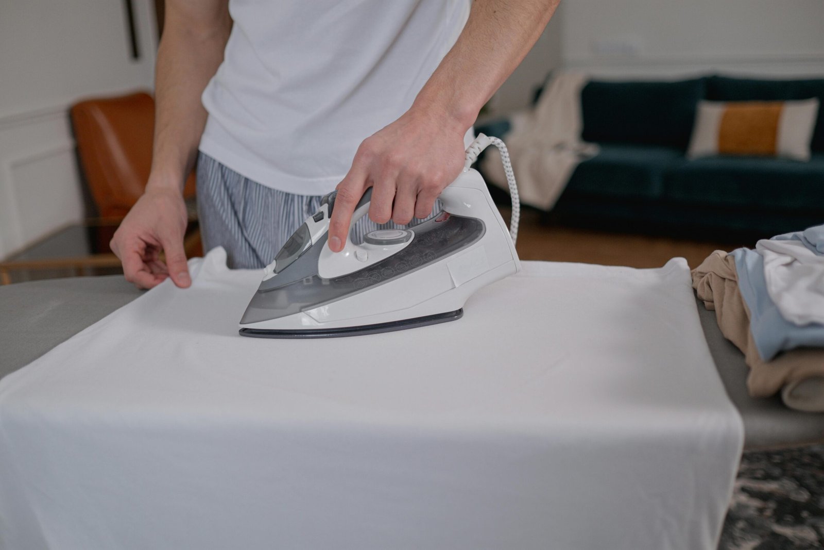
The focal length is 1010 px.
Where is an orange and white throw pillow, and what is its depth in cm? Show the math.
Location: (754, 128)
Edge pixels: (693, 131), (815, 125)
Size in pixels = √((815 - 693)² + (131 - 125)²) = 122 px
True size ≈ 48.8 cm
Depth = focal length · true size / size in pixels = 1010 · 48.8 / 122 = 404.0 cm
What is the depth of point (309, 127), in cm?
205.9
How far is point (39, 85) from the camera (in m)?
3.172
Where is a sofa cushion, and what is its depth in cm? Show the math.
Location: (640, 111)
Edge pixels: (583, 113), (694, 110)
Size in pixels = √((694 - 583)² + (113 - 110)²) = 111 px
True size ≈ 49.4 cm
Depth = focal length · true size / size in pixels = 1010 · 49.4 / 111 = 449.5 cm
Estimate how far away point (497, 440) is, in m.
1.771
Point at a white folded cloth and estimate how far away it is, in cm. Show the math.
Location: (545, 144)
Edge pixels: (521, 202), (578, 73)
Size in pixels = √((578 - 521)² + (202 - 73)²) = 141 px
True size ≈ 61.5 cm
Depth = focal length · true size / size in pixels = 1010 · 61.5 / 141 = 440.5 cm
